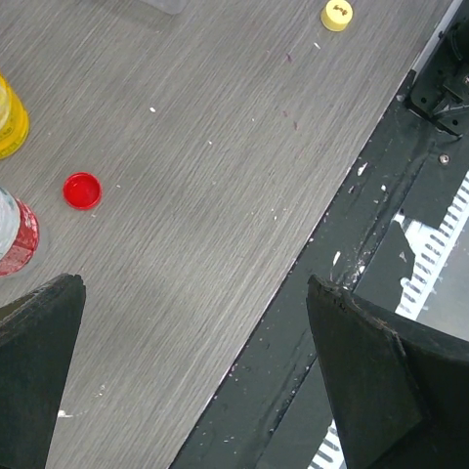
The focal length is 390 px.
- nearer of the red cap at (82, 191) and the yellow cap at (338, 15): the red cap
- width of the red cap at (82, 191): 3 cm
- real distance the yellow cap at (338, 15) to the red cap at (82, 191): 31 cm
